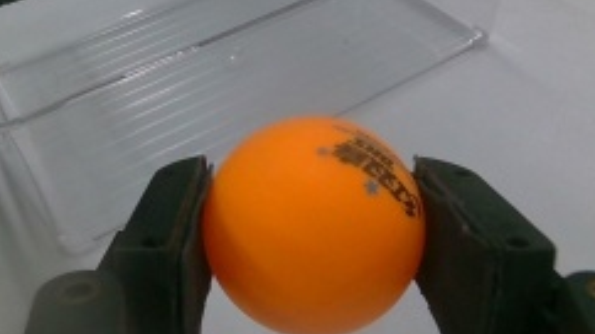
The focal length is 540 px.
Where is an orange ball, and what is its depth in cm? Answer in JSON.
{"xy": [311, 214], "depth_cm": 7.8}
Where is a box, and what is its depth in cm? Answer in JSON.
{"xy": [202, 3], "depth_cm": 34.6}
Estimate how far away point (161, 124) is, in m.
0.275
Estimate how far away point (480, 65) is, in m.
0.288
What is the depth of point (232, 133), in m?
0.268
